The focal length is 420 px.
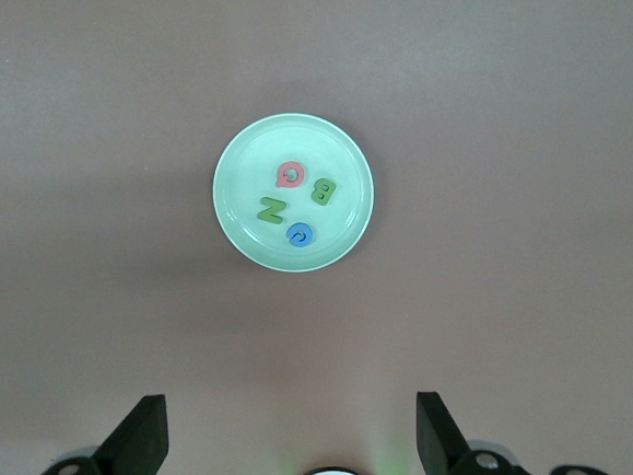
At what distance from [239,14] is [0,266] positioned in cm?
47.2

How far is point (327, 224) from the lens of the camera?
1.820ft

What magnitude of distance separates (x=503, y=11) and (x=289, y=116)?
271 millimetres

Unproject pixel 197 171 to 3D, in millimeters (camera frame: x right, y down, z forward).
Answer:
(-152, -84, 542)

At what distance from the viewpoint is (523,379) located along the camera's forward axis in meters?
0.617

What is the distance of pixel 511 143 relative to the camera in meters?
0.521

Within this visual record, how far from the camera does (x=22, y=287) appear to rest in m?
0.597

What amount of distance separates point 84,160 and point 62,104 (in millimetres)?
70

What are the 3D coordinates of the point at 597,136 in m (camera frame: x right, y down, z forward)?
(0.345, -0.124, 0.515)

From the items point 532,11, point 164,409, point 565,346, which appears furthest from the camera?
point 565,346

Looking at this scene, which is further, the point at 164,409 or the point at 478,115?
the point at 478,115

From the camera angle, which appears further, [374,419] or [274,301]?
[374,419]

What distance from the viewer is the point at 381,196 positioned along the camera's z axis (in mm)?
545

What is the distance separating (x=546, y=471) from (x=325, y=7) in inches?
29.79

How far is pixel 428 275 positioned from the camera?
574mm

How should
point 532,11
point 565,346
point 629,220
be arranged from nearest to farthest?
point 532,11
point 629,220
point 565,346

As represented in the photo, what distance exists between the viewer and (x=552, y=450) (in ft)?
2.145

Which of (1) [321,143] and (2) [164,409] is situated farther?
(1) [321,143]

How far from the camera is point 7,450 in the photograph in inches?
26.81

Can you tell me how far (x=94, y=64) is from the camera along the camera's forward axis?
50.8 cm

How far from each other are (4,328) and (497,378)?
2.399ft

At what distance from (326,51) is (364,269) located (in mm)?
277

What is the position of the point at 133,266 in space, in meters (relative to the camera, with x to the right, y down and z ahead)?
(-0.252, 0.040, 0.583)
